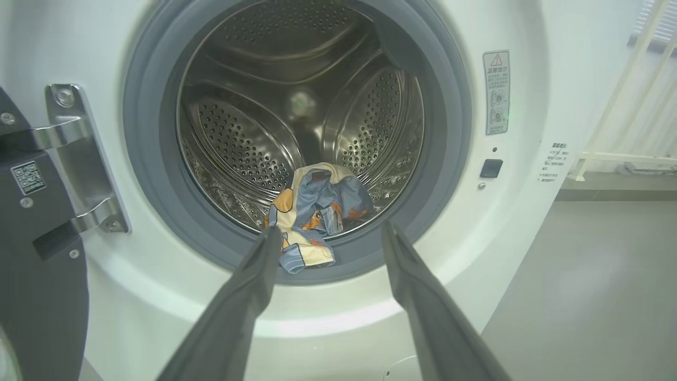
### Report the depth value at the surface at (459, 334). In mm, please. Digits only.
57

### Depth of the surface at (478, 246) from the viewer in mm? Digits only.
333

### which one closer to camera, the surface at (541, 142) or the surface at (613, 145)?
surface at (541, 142)

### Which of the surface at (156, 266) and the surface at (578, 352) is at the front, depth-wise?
surface at (156, 266)

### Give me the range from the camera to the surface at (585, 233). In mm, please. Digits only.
1079

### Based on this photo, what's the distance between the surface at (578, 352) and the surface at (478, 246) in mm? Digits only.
548

